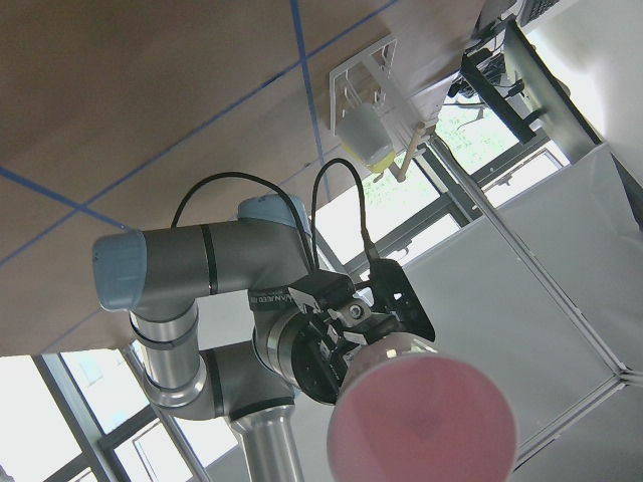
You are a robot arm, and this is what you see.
Depth of point (567, 236) from the viewer? [centimeters]
=> approximately 266.1 cm
Point (523, 78) closer than 300 cm to the lens? Answer yes or no.
=> yes
Compute the depth of point (329, 141) in camera coordinates. [centimeters]
=> approximately 104.2 cm
Estimate the distance between the camera and point (315, 158). [centimeters]
=> approximately 108.0 cm
What distance is point (182, 69) from the camera at? [centimeters]
=> approximately 56.4 cm
Give me the difference in range between point (618, 90) and point (241, 196), the first being farther. [centimeters]
=> approximately 132.2 cm
